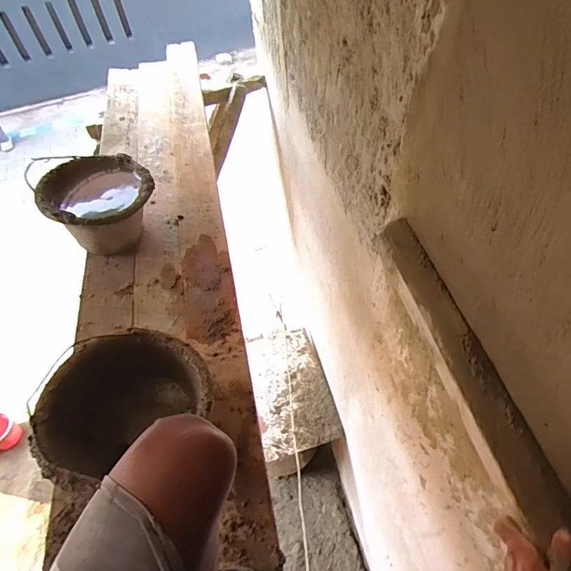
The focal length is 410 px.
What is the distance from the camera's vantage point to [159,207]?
116.7 cm

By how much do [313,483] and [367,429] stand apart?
4.229ft

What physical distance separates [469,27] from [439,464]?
0.737 m

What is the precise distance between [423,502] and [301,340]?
4.059ft

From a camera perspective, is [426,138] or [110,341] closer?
[426,138]

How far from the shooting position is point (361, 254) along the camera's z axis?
3.183ft

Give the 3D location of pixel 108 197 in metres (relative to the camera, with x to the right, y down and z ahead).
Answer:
(-0.469, -0.233, 1.078)

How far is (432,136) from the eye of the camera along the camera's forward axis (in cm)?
53.5

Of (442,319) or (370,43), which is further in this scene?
(370,43)

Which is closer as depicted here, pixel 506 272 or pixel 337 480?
pixel 506 272

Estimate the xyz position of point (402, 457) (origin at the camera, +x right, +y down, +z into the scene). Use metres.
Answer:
(0.306, 0.450, 1.069)

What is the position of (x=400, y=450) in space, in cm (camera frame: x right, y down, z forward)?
(30.2, 43.5, 107.2)

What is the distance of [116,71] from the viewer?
169.0 centimetres

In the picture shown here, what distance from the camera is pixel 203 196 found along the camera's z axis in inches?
44.72

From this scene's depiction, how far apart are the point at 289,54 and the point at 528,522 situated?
125.8 centimetres

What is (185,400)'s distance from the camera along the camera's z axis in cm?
71.8

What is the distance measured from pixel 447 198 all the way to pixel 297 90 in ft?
2.790

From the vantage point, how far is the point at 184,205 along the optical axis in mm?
1127

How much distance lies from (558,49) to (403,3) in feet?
1.028

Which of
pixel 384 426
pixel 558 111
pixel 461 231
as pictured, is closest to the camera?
pixel 558 111

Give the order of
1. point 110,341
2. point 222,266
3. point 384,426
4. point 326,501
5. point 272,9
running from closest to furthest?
point 110,341 < point 222,266 < point 384,426 < point 272,9 < point 326,501

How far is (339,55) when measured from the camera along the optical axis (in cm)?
84.2

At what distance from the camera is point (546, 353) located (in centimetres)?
42.0
